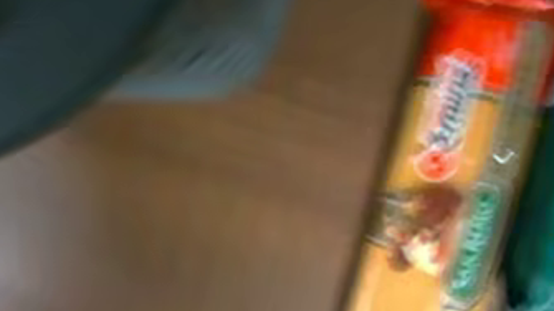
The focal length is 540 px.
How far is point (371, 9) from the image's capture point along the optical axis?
1.189 ft

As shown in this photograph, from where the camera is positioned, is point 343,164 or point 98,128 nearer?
point 343,164

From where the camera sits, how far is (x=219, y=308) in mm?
379

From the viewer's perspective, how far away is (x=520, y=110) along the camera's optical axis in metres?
0.314

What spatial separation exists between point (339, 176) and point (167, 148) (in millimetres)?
123

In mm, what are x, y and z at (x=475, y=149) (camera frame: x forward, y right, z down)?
(316, 121, -3)

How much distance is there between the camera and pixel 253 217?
375mm

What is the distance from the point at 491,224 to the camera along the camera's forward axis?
31.8 centimetres

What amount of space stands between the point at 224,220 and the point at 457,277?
0.527ft

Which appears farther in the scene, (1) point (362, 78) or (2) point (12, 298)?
(2) point (12, 298)

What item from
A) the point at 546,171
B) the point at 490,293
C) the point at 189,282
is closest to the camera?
the point at 546,171

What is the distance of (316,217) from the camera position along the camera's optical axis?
14.45 inches

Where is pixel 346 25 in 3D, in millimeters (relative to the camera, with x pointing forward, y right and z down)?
(365, 48, -89)

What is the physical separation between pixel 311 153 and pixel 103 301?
0.601 ft

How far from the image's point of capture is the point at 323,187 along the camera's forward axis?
36.6 centimetres

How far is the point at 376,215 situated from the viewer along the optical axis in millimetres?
342

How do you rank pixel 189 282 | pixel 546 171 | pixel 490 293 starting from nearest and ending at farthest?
1. pixel 546 171
2. pixel 490 293
3. pixel 189 282

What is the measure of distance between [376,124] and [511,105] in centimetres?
8.9

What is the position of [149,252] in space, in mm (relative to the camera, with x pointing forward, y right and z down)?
(388, -88, 68)

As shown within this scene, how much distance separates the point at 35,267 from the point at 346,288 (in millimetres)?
225

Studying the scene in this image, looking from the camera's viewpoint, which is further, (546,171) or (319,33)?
(319,33)

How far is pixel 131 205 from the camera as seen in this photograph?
0.391 meters
